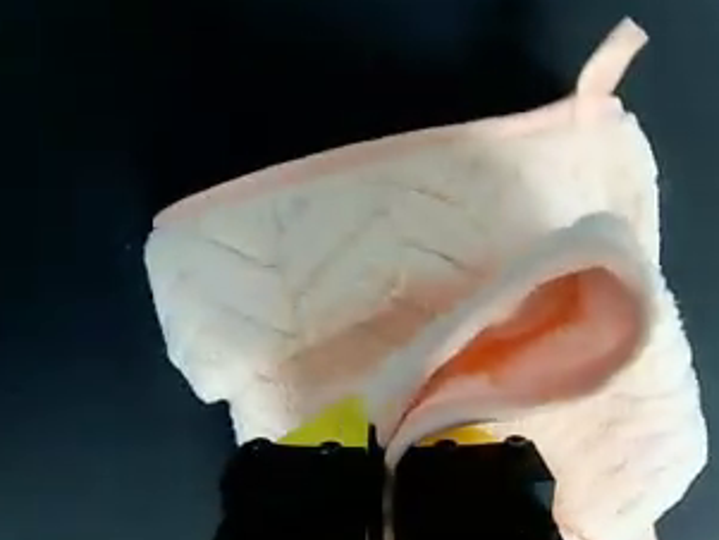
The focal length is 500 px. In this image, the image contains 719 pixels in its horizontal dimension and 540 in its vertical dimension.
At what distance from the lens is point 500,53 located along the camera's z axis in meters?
0.190

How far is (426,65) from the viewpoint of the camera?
0.187 m

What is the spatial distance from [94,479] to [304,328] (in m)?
0.141

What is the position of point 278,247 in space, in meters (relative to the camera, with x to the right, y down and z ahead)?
(-0.023, -0.006, 0.141)

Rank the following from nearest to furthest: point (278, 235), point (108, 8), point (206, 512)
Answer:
point (278, 235) → point (108, 8) → point (206, 512)

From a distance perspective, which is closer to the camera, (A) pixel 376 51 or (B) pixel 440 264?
(B) pixel 440 264

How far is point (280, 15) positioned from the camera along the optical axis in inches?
7.02

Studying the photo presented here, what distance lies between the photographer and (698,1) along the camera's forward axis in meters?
0.197

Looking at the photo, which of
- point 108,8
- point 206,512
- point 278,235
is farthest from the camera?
point 206,512

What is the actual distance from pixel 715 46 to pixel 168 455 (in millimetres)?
336

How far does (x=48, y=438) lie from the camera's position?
188mm

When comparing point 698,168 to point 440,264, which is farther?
point 698,168

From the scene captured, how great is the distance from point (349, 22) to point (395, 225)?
95 mm

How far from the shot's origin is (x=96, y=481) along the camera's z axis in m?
0.192

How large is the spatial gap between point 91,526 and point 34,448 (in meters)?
0.046

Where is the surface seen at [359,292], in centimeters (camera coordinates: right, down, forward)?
(0.0, 0.6, 14.2)

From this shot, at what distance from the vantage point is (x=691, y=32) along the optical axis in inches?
7.81

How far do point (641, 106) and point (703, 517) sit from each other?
257mm

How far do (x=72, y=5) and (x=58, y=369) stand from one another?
154mm

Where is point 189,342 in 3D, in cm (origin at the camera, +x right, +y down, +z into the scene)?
(-5.2, 2.3, 14.6)

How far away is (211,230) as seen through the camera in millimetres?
142

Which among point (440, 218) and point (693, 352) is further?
point (693, 352)

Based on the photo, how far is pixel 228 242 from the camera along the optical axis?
141 millimetres
